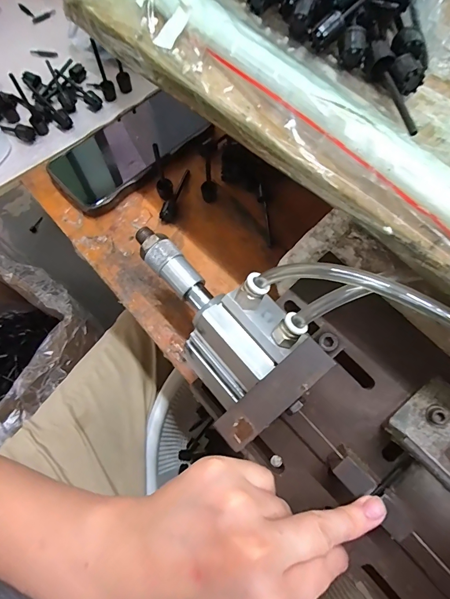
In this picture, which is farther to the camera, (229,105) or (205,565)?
(229,105)

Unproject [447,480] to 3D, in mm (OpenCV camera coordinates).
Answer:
(113, 92, 179)

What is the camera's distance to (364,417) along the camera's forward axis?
0.770 ft

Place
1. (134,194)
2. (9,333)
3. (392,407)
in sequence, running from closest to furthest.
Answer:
(392,407) < (134,194) < (9,333)

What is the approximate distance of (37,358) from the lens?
0.546m

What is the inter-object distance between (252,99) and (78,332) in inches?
19.86

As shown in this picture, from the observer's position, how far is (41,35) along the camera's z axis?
17.00 inches

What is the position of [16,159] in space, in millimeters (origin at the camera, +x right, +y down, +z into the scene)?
(-219, -147, 369)

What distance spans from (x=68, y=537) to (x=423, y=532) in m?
0.206

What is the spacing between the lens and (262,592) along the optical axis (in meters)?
0.133

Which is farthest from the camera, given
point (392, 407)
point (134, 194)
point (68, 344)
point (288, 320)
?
point (68, 344)

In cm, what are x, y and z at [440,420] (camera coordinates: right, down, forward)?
(13.2, 7.5, 21.6)

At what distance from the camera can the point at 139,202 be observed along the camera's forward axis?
345mm

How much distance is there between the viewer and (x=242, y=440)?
0.604ft

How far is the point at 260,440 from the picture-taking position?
0.248m

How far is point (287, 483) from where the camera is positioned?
24.0cm

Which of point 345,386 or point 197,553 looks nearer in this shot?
point 197,553

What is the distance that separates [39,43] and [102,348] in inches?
15.10

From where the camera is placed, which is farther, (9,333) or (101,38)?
(9,333)

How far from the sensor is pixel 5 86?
0.405 m

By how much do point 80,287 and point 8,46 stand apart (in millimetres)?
917

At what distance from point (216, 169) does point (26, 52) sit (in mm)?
286

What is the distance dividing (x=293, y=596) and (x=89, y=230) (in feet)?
1.014
